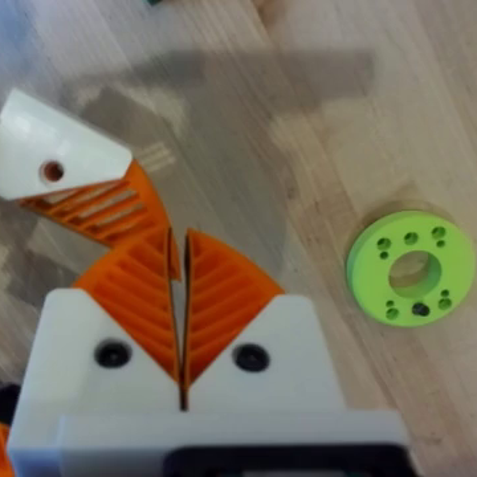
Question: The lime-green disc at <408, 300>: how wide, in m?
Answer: 0.090 m.

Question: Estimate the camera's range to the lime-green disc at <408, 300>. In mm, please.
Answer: 359 mm.

